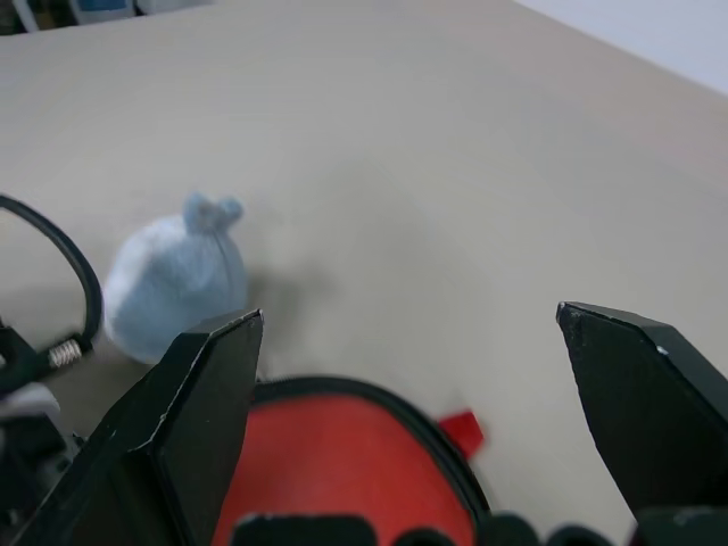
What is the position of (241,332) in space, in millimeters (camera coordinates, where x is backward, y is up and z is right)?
(-91, -12, -23)

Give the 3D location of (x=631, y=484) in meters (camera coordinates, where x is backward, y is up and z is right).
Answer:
(-0.077, -0.037, 0.047)

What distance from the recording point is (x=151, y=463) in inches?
2.29

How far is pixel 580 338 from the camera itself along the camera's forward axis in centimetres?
9.4

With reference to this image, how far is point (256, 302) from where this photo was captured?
282 mm

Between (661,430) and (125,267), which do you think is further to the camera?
(125,267)

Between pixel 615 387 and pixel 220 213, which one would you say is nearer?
pixel 615 387

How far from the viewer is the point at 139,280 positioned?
0.218 m

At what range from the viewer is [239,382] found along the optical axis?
87 mm

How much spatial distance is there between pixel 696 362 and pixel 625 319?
0.014 m

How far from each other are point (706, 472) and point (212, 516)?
0.075m

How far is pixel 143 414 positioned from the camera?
0.063 meters

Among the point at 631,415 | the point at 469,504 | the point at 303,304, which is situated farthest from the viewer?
the point at 303,304

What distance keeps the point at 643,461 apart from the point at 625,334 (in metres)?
0.021

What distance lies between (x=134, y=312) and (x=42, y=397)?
0.215 ft

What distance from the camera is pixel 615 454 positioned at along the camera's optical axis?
0.081m

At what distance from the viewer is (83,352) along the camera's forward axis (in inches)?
6.39

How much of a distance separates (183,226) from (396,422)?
5.79 inches

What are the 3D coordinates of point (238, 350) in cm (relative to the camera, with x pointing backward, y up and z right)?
(-8.8, -1.5, -2.3)

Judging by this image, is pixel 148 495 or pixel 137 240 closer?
pixel 148 495

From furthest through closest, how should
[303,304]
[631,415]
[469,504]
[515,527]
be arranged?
[303,304] > [469,504] > [631,415] > [515,527]

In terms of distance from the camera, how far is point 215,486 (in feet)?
0.241
